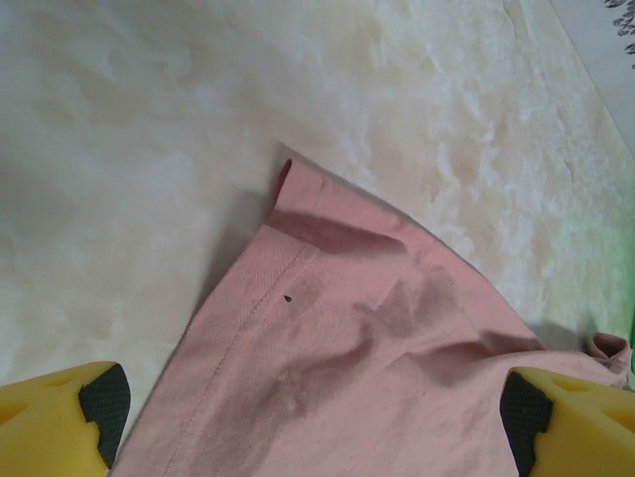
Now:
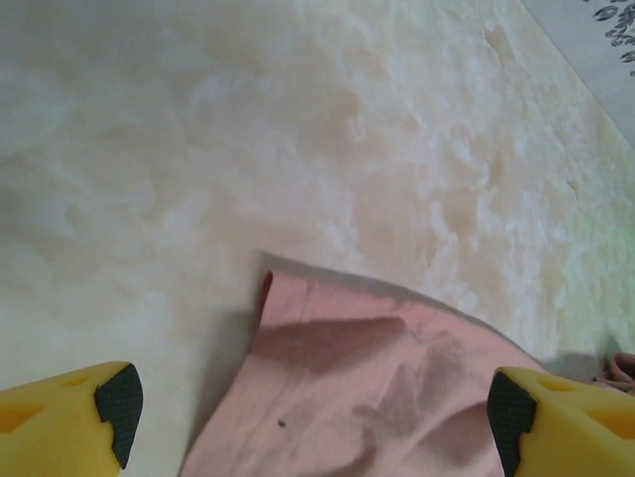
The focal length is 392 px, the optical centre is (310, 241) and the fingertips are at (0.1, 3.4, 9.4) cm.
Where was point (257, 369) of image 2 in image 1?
[270, 238]
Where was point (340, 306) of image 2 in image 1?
[349, 209]
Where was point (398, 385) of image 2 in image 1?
[396, 296]
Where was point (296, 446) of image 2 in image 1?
[298, 324]
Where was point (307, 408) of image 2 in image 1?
[312, 287]
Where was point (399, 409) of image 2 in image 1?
[395, 317]
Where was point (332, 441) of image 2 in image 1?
[333, 326]
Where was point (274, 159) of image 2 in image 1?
[301, 62]
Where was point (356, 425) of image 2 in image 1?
[355, 318]
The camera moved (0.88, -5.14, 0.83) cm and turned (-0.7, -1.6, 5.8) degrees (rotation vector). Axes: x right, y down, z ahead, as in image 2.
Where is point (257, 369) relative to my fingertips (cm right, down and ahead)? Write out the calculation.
In image 1: (270, 238)
Lens distortion: small
Without the rotation = (270, 238) rotated by (0.7, 1.6, -5.8) degrees = (281, 237)
Parallax in y = 237 - 369 = -132 px
Pixels from centre = 237 - 241 = -4 px
Depth = (focal length · move down - pixels from centre · move ahead) / parallax = (392 · (-5.14) - (-4) · 0.83) / (-132) = (-2014.88 - (-3.32)) / (-132) = -2011.56 / (-132) = 15.2 cm
Right of the camera = (x - centre x) · depth / focal length = (257 - 310) · 15.2 / 392 = -2.1 cm
Down from the camera = (y - centre y) · depth / focal length = (369 - 241) · 15.2 / 392 = 5.0 cm
Offset = (right, down, depth) - fingertips = (-2.1, 5.0, 15.2) - (0.1, 3.4, 9.4) = (-2.2, 1.6, 5.8) cm
Would the fingertips close on that exact spot? no
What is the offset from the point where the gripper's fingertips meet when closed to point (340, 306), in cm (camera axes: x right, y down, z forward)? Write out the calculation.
In image 1: (349, 209)
Lens distortion: small
Without the rotation = (349, 209) rotated by (0.7, 1.6, -5.8) degrees = (356, 200)
Parallax in y = 200 - 306 = -106 px
Pixels from centre = 200 - 241 = -41 px
Depth = (focal length · move down - pixels from centre · move ahead) / parallax = (392 · (-5.14) - (-41) · 0.83) / (-106) = (-2014.88 - (-34.03)) / (-106) = -1980.85 / (-106) = 18.7 cm
Right of the camera = (x - centre x) · depth / focal length = (340 - 310) · 18.7 / 392 = 1.4 cm
Down from the camera = (y - centre y) · depth / focal length = (306 - 241) · 18.7 / 392 = 3.1 cm
Offset = (right, down, depth) - fingertips = (1.4, 3.1, 18.7) - (0.1, 3.4, 9.4) = (1.3, -0.3, 9.3) cm
Would the fingertips close on that exact spot? no
